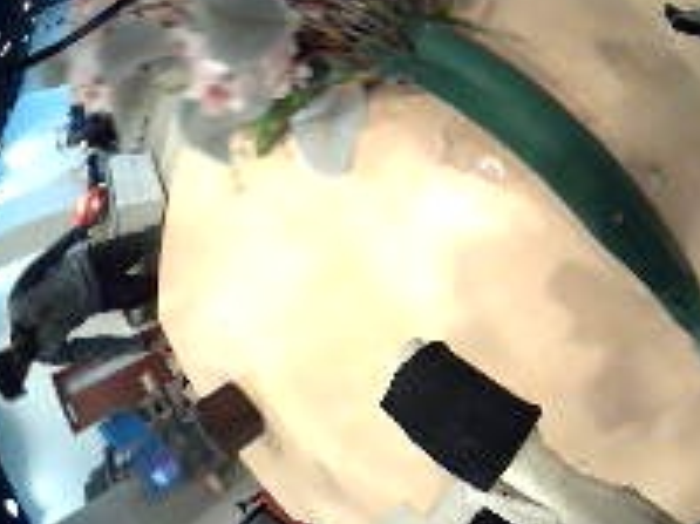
Q1. Please determine how far apart the spot at 494,226 and the spot at 497,339 are. Use centimetres.
A1. Roughly 7 cm in a straight line.

Q2. I want to know how far the spot at 497,339 is from the camera. Use centimetres.
A2. Somewhere near 15 cm.

Q3. Say the depth of the spot at 469,307. Use centimetres.
A3. It's about 16 cm away.

Q4. How far is the spot at 494,226 from me, looking through this camera, in centimetres?
A4. The depth is 14 cm.

Q5. i need the depth for the spot at 307,279
Use centimetres.
A5. It's roughly 25 cm from the lens.

Q6. Now determine: the spot at 364,420 or the spot at 434,465, which is farther from the camera?
A6. The spot at 364,420 is farther.

